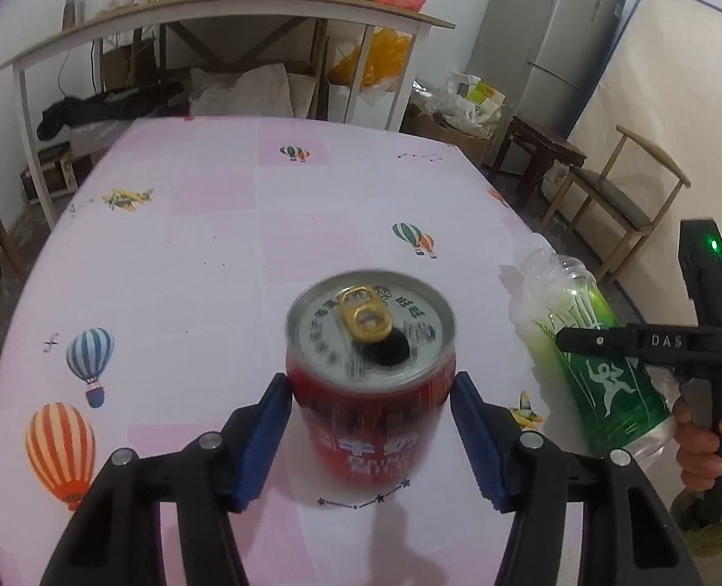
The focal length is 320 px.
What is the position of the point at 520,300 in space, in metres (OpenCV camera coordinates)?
(0.151, 0.007, 0.279)

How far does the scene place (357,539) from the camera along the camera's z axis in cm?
12.9

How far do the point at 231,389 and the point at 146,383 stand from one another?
0.189 feet

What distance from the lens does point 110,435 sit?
0.131 m

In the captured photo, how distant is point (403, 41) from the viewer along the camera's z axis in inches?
52.06

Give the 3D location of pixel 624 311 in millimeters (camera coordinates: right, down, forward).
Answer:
(1225, 77, 1127)

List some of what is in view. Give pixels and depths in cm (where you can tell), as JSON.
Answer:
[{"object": "bottle", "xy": [596, 364], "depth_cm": 17.4}, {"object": "cluttered shelf table", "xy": [224, 4]}, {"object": "pink table", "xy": [188, 281], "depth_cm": 22.1}, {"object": "red drink can", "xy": [371, 380], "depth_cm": 9.2}]

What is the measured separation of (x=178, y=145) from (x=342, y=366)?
448 mm

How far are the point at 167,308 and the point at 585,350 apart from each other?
0.292m

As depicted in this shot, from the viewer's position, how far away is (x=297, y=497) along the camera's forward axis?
14.0 cm

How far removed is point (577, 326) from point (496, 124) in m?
1.690

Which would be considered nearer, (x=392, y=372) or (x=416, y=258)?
(x=392, y=372)

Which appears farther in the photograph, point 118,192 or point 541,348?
point 118,192

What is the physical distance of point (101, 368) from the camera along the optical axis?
15.6cm

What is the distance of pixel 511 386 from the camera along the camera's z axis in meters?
0.211

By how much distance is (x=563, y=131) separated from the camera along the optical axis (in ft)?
4.948

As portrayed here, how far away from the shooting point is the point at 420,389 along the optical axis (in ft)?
0.312

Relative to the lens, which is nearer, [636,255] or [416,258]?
[416,258]
